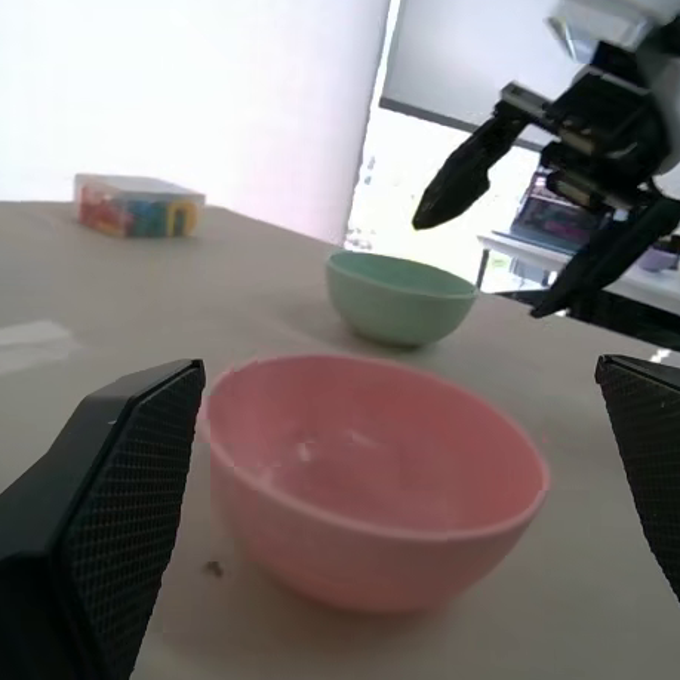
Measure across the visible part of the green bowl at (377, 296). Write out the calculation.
True size: about 11.4 cm
Edge pixels: (327, 284), (463, 318)
Size in pixels = sqrt((463 - 327)^2 + (318 - 284)^2) = 140 px
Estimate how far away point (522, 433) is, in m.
0.25
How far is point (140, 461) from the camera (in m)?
0.07
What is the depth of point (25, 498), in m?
0.06
